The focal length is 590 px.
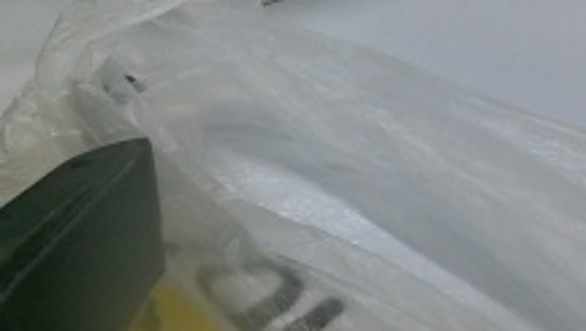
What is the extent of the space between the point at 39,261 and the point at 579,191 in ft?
0.73

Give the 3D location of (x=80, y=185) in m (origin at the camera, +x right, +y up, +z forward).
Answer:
(-0.027, -0.002, 0.081)

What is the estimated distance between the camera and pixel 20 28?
1.471 ft

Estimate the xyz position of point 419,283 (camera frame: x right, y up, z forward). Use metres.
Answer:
(0.046, -0.042, 0.212)

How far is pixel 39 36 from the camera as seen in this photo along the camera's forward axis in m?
0.43

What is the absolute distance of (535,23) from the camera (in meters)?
0.38

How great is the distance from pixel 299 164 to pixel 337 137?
2.6 cm

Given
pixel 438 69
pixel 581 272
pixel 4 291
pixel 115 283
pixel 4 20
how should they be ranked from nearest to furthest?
pixel 4 291 → pixel 115 283 → pixel 581 272 → pixel 438 69 → pixel 4 20

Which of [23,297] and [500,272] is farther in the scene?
[500,272]

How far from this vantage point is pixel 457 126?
0.29 m

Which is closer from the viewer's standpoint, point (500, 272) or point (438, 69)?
point (500, 272)

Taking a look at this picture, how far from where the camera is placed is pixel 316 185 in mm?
267

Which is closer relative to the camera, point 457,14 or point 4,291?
point 4,291

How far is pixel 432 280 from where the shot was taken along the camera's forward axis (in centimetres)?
21.3

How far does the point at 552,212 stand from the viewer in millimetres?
229

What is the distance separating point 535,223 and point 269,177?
0.390 ft

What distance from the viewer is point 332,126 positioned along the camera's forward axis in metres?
0.30

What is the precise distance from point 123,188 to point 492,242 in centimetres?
17.1

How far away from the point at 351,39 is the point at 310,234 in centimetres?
19.5

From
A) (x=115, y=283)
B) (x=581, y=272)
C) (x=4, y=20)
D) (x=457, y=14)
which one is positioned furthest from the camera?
(x=4, y=20)

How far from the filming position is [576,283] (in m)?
0.20

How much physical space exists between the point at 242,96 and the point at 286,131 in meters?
0.03

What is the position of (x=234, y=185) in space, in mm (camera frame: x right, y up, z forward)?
(-25, -9, 274)
